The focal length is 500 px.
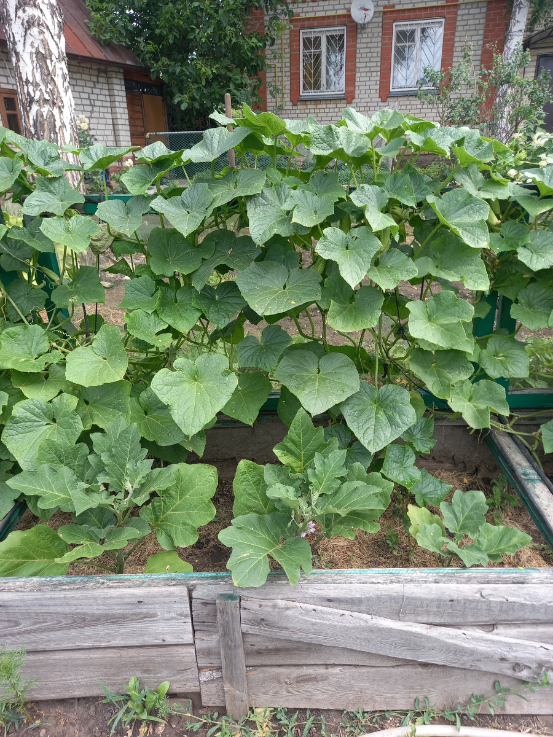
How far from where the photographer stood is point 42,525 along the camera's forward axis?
1.53 meters

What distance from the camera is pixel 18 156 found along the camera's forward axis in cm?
157

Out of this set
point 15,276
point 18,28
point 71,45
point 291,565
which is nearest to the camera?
point 291,565

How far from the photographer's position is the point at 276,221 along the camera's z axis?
1403mm

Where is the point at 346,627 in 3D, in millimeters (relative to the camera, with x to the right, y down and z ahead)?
(179, 667, 1284)

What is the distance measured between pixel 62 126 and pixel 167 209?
11.8 ft

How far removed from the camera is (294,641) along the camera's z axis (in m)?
1.31

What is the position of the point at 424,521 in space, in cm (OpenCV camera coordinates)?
(45, 47, 152)

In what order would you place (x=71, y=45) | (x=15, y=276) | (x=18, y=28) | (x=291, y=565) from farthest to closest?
(x=71, y=45) > (x=18, y=28) > (x=15, y=276) > (x=291, y=565)

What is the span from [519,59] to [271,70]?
532 cm

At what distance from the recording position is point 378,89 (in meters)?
10.5

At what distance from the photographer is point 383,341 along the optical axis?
1.77m

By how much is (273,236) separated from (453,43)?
36.0ft

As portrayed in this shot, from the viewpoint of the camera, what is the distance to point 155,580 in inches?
53.1

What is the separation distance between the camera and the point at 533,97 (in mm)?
6984

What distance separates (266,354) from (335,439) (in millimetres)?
348

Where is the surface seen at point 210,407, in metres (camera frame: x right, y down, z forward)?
(-0.18, 0.11, 1.38)

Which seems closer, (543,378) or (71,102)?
(543,378)

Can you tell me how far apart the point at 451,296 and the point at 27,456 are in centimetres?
133

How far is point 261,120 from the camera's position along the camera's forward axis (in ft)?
4.37

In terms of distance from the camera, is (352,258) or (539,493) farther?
(539,493)

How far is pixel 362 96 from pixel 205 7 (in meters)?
3.58
